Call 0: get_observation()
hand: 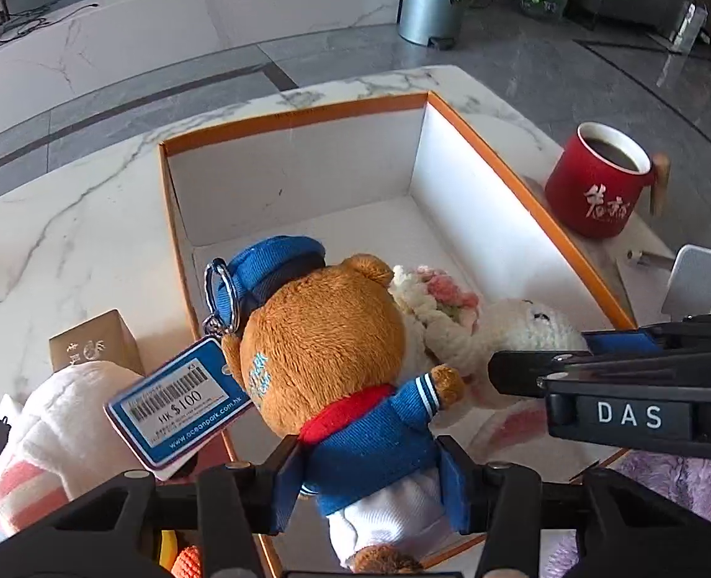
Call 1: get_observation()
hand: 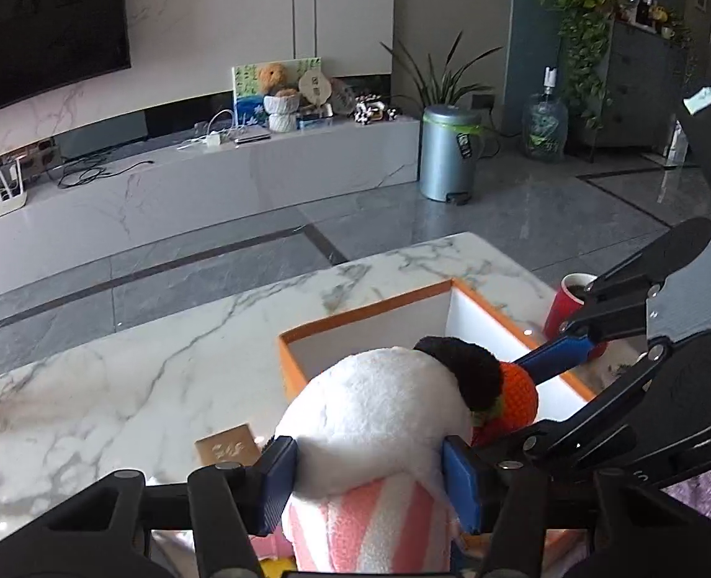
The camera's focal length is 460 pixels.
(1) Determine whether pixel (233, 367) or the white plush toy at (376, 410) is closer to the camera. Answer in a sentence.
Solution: Checking pixel (233, 367) against the white plush toy at (376, 410), the one with less depth is the white plush toy at (376, 410).
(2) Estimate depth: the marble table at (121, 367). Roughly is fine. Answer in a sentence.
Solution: As far as I can tell, the marble table at (121, 367) is 56 cm from the camera.
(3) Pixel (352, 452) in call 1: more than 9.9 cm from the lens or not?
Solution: yes
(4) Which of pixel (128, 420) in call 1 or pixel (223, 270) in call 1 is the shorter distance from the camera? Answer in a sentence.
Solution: Of pixel (128, 420) in call 1 and pixel (223, 270) in call 1, the camera is closer to pixel (128, 420) in call 1.
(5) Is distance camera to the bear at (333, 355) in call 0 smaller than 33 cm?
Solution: yes
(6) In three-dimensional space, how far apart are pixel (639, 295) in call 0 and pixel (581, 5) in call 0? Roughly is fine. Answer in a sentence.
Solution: As the crow flies, pixel (639, 295) in call 0 to pixel (581, 5) in call 0 is 259 cm.
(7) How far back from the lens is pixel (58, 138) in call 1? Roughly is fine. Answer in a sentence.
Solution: The depth of pixel (58, 138) in call 1 is 156 cm.
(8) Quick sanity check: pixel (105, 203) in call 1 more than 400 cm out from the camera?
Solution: no
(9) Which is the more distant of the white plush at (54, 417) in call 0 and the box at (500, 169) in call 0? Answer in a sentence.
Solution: Seen from the camera, of the white plush at (54, 417) in call 0 and the box at (500, 169) in call 0 the further one is the box.
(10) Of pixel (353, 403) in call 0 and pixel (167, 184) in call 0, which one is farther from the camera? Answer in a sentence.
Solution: Between pixel (167, 184) in call 0 and pixel (353, 403) in call 0, the greater distance from the camera belongs to pixel (167, 184) in call 0.
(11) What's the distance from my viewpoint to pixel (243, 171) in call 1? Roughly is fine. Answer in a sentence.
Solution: From the lens, pixel (243, 171) in call 1 is about 176 cm away.
